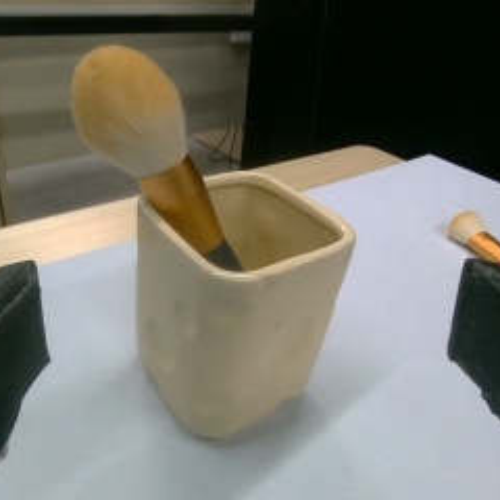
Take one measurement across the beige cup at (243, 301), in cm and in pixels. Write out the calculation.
Actual size ≈ 13.5 cm
Edge pixels: (242, 428), (246, 172)
Apparent size = sqrt((246 - 242)^2 + (428 - 172)^2) = 256 px
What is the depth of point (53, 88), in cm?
135.5
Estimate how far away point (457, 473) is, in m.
0.23
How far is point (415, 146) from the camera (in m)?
1.14
